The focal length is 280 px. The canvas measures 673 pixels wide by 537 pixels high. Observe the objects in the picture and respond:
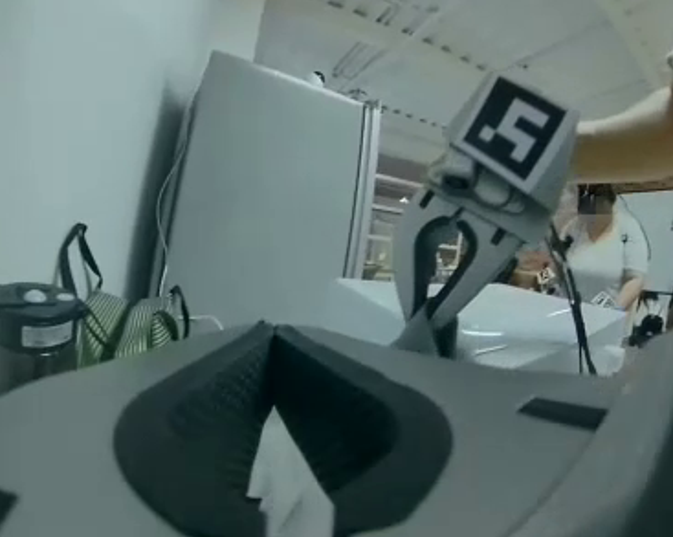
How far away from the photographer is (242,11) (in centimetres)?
106.5

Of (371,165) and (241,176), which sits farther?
(371,165)

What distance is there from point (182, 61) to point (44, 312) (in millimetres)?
943

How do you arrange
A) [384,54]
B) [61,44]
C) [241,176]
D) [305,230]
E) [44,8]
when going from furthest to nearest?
[384,54] → [305,230] → [241,176] → [61,44] → [44,8]

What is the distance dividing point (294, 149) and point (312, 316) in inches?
20.68

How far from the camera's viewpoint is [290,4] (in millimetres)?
1689

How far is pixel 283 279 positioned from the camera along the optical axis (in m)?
0.83

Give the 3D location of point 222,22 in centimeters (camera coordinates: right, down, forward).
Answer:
(-58.2, -134.3, 103.3)

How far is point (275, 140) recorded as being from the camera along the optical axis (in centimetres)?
71.9

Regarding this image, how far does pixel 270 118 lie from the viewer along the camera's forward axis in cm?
69.4

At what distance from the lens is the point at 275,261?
80.4 centimetres

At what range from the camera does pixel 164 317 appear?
365 millimetres

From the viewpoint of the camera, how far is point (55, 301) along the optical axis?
16.6 centimetres

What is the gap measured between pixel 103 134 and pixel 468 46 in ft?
11.15

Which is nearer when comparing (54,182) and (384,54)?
(54,182)

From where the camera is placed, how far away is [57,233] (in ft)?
0.87

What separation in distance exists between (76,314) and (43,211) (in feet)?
0.60

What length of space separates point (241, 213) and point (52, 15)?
62.0 centimetres

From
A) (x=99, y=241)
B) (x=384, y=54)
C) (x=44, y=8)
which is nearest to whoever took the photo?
(x=44, y=8)

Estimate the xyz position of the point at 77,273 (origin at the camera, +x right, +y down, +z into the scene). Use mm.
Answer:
(-421, 40, 347)

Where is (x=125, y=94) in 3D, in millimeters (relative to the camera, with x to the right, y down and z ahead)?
(-399, -316, 353)

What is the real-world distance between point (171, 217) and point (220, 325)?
33.4cm

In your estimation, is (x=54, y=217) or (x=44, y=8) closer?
(x=44, y=8)
